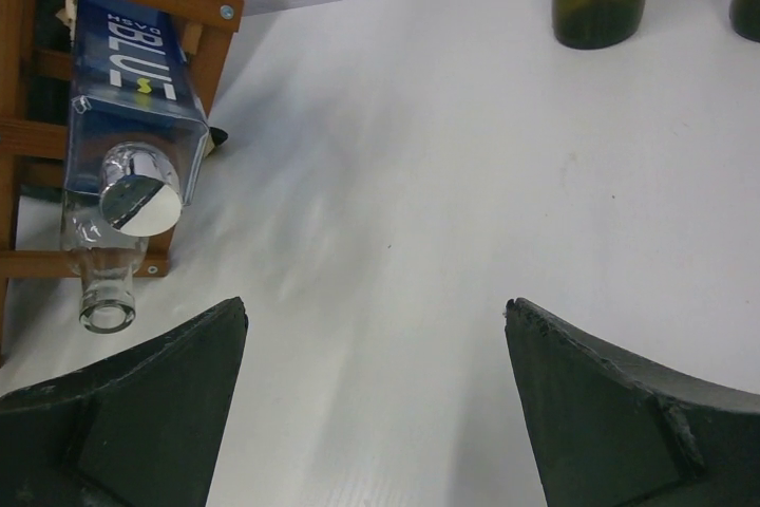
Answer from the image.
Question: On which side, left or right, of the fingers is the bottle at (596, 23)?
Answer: right

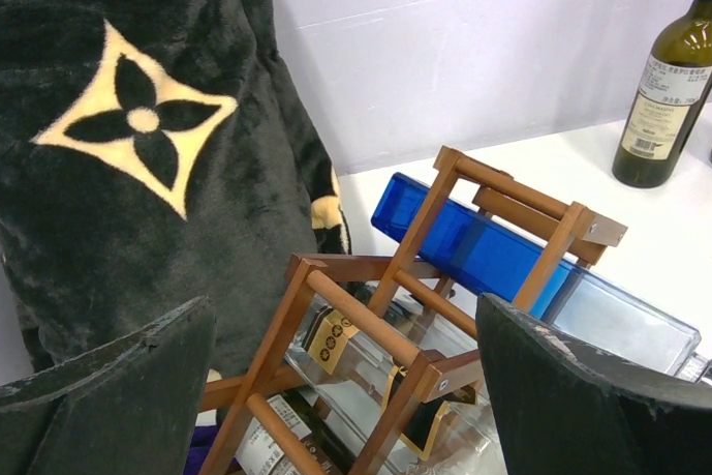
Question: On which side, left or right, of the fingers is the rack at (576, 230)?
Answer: right

